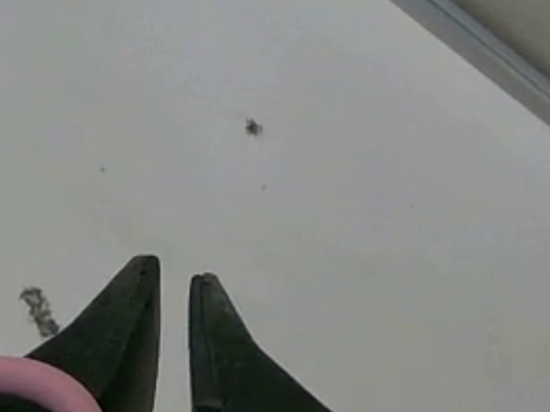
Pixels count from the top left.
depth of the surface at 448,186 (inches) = 20.8
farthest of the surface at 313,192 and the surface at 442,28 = surface at 442,28
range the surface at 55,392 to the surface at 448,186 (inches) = 18.2
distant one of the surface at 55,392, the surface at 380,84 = surface at 380,84
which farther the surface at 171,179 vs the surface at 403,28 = surface at 403,28
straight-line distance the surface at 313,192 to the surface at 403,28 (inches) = 5.6
